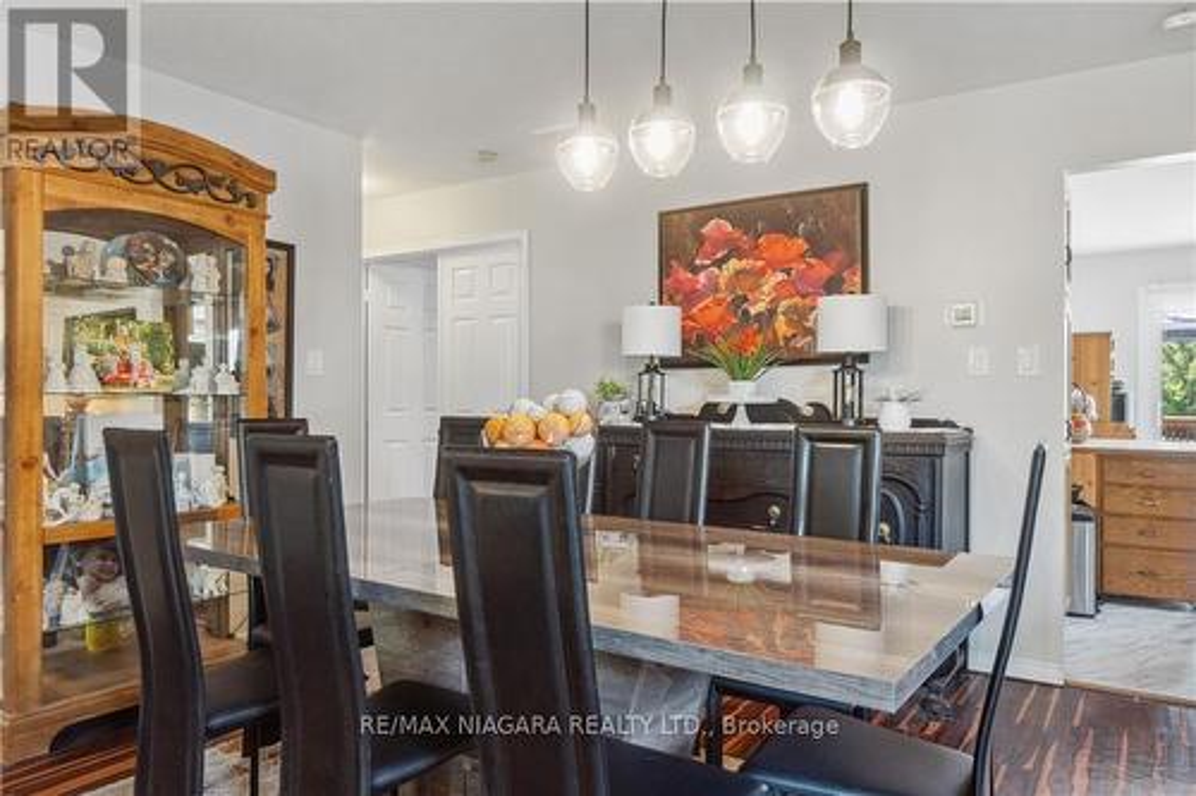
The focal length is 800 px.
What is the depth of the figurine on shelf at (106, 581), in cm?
286.5
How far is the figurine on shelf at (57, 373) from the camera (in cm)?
268.0
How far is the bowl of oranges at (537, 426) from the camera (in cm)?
212.1
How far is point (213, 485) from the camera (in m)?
3.18
